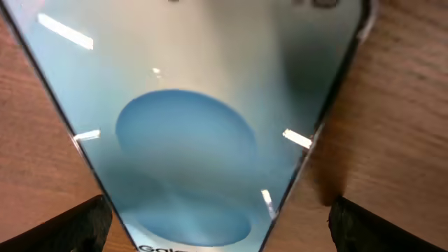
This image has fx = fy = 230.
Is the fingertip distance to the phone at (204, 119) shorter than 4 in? Yep
